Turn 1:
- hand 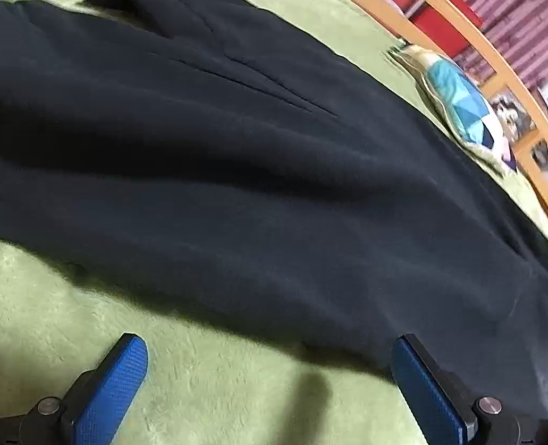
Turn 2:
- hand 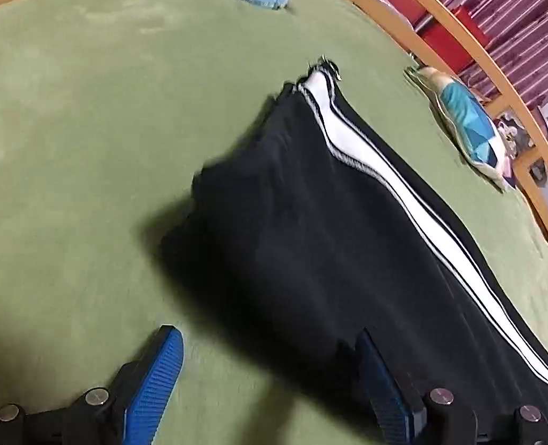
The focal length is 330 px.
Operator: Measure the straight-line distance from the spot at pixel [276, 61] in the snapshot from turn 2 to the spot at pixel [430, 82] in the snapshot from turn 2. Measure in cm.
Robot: ~61.2 cm
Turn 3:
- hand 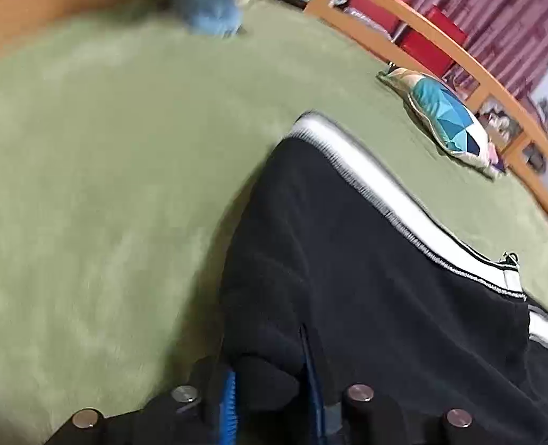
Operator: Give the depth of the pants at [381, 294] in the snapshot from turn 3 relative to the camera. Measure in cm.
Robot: ~20.4 cm
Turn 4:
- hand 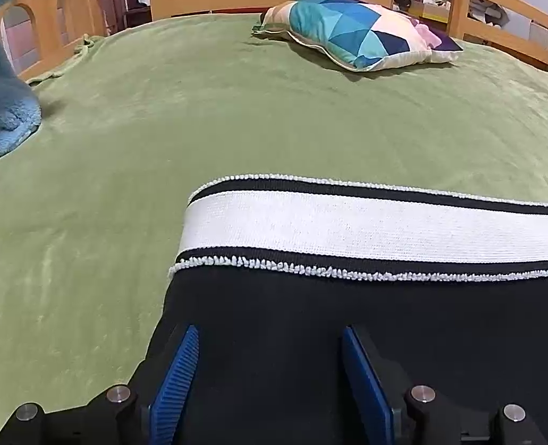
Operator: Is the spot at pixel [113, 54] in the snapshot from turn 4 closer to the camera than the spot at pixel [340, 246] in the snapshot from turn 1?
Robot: nope
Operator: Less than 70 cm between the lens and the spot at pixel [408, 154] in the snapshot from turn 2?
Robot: yep
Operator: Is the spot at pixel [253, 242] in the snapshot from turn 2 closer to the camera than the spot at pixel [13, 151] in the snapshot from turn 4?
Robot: yep
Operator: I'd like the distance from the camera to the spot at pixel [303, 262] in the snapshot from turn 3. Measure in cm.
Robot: ~15.5 cm
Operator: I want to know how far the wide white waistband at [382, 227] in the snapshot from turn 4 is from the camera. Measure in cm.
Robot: ~12.2 cm
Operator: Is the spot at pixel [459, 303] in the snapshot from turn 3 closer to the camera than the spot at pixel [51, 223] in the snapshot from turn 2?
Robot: nope
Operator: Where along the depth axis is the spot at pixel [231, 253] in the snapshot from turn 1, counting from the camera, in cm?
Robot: ~13.0 cm
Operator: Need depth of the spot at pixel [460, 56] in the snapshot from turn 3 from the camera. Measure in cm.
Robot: ~88.0 cm
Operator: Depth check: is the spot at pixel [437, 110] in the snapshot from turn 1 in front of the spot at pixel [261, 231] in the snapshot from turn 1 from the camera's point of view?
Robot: nope
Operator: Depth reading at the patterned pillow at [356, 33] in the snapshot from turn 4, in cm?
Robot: ~44.9 cm
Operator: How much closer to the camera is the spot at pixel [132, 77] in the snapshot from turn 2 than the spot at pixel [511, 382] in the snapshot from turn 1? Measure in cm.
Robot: 4.8 cm
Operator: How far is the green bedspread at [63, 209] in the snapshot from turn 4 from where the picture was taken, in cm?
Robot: ~24.6 cm
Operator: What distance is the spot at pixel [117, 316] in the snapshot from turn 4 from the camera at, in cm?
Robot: ~17.3 cm
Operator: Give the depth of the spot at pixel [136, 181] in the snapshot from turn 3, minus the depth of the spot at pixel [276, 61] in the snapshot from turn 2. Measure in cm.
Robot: -12.2 cm
